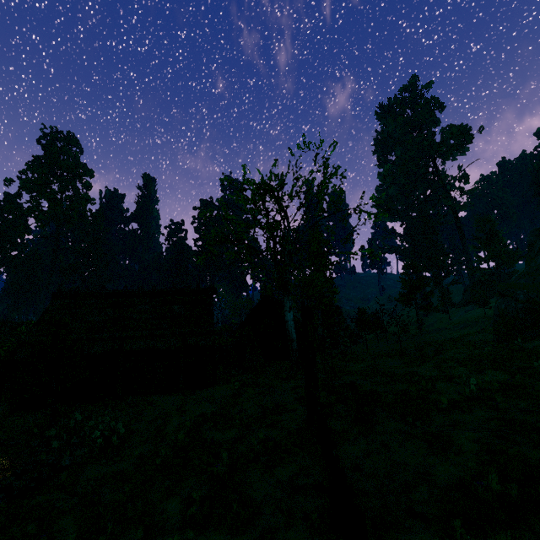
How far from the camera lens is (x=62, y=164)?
64062 millimetres

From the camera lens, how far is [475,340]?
26.2 meters

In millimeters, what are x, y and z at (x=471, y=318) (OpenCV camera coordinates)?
(29160, 7030, 39125)

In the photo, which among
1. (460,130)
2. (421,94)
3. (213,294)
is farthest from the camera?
(421,94)

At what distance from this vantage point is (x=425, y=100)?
70938 millimetres

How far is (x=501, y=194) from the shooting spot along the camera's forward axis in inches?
3071

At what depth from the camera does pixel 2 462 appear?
498 inches

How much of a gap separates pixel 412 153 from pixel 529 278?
4420 cm

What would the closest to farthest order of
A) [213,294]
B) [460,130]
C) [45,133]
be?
[213,294], [460,130], [45,133]

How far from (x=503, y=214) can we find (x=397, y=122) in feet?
135

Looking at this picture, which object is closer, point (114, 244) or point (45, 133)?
point (45, 133)

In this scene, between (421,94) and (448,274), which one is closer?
(448,274)

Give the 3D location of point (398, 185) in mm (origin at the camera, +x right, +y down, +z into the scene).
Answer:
(35295, -23260, 74062)

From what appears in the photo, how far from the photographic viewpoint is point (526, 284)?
24828 millimetres

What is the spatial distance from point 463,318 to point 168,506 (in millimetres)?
46907

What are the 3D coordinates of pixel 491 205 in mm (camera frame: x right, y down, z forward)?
(64907, -18916, 79125)

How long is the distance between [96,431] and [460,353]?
24.1 meters

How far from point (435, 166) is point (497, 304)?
56480 mm

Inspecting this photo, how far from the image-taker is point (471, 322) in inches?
1486

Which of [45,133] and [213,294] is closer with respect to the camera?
[213,294]

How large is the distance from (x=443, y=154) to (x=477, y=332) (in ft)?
174

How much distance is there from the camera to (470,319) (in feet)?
128

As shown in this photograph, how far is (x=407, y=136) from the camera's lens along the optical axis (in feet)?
248
